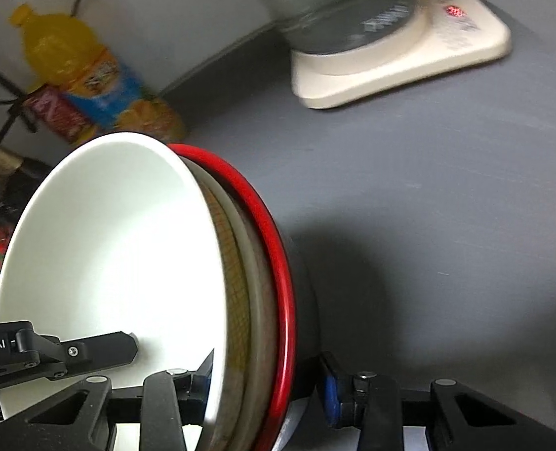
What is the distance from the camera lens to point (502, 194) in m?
0.230

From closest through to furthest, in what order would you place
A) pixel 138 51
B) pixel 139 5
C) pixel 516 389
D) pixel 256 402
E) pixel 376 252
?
pixel 256 402, pixel 516 389, pixel 376 252, pixel 139 5, pixel 138 51

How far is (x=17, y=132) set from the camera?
439mm

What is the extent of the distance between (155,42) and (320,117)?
0.845 feet

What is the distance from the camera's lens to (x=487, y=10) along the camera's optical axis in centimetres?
29.2

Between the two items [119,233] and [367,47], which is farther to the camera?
[367,47]

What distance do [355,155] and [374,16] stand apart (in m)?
0.127

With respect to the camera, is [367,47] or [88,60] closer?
[367,47]

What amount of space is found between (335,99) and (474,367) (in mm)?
259

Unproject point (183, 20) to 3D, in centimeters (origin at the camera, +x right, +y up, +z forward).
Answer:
(-12.0, 27.0, 41.4)

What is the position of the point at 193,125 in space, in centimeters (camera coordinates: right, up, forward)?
(-11.5, 13.9, 48.0)

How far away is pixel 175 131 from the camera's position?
0.461 metres

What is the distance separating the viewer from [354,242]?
273 millimetres

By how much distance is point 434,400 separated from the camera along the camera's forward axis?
0.077 m

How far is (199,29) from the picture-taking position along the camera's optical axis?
1.404 feet

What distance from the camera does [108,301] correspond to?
18.1 cm

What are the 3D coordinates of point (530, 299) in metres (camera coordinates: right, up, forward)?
(0.160, -0.042, 0.188)

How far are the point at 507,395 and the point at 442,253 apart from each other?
105mm

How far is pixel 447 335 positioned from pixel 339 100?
0.760ft

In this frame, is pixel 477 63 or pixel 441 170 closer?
pixel 441 170

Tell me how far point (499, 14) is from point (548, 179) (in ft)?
0.786

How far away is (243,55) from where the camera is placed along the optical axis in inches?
17.93

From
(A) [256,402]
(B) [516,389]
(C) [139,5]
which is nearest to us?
(A) [256,402]
